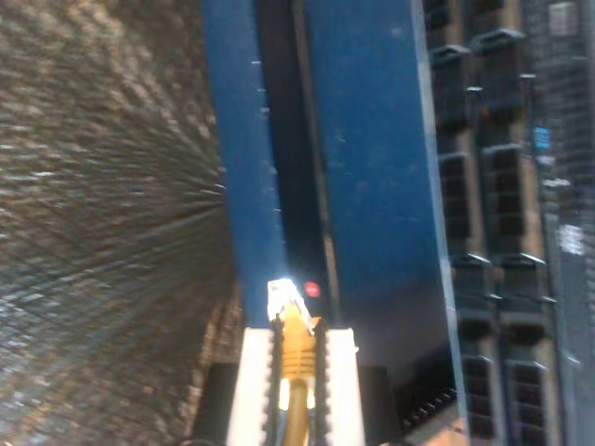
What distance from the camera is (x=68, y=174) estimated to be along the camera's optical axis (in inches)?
10.35

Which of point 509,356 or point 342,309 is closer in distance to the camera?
point 509,356

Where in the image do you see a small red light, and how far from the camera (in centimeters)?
(311, 289), 39.6 centimeters

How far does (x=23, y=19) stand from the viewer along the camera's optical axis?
247mm

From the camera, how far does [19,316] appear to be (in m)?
0.25

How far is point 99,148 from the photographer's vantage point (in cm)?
27.4

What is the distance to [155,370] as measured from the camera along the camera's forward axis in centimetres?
28.8

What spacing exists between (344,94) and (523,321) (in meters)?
0.25

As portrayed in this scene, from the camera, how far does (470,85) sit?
0.29 meters

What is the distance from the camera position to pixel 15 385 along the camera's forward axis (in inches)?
9.57

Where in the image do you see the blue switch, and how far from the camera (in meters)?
(372, 186), 0.491 meters

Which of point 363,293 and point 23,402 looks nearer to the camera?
point 23,402

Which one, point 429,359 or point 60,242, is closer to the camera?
point 60,242

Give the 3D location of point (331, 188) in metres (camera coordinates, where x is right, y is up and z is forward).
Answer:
(0.022, 0.026, 0.453)

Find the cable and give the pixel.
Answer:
[296,348]

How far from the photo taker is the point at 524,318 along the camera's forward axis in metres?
0.28

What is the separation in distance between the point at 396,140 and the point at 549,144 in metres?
0.26

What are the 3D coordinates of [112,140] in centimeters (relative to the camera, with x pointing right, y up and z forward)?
(-9.4, 3.9, 27.9)

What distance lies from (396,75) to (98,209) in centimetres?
33.0

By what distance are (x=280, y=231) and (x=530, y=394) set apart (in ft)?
0.63
